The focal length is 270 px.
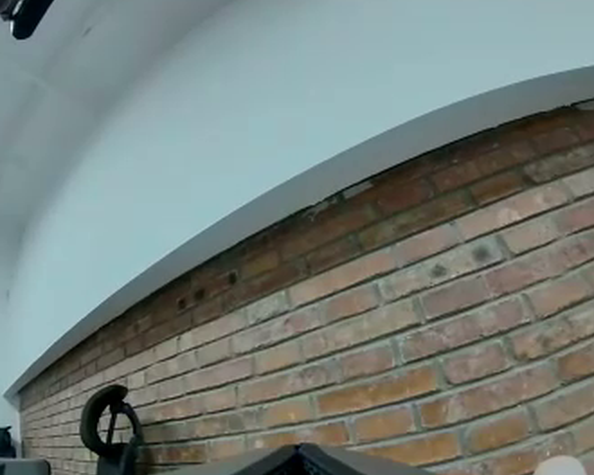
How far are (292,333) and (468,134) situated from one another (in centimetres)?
53.9

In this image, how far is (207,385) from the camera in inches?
22.33

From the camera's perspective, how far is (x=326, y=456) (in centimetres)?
7.7

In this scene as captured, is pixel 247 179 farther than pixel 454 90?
Yes

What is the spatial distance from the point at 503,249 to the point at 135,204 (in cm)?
93.9

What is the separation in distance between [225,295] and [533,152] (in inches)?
30.07

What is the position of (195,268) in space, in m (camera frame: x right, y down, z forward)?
(-0.293, 0.082, 0.757)

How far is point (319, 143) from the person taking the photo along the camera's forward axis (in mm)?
519

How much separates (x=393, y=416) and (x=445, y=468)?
12.5 cm

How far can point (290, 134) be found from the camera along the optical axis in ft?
1.865

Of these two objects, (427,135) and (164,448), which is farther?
(164,448)

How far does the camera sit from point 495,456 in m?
0.266

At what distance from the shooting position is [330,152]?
1.633 ft

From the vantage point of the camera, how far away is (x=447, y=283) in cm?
43.4

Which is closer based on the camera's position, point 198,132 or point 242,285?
point 242,285

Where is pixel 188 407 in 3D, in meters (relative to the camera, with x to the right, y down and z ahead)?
(-0.285, 0.415, 0.567)

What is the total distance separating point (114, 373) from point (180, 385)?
1.285 feet

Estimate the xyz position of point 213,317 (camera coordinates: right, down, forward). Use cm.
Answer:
(-21.5, 19.6, 64.9)

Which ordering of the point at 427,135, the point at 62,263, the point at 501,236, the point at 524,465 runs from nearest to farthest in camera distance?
the point at 524,465, the point at 501,236, the point at 427,135, the point at 62,263

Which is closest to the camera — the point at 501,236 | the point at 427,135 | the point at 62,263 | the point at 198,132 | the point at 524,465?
the point at 524,465

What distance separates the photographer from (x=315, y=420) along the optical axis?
0.423 metres

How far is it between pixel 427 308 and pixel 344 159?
30.6 cm

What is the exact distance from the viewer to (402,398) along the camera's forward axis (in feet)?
1.238
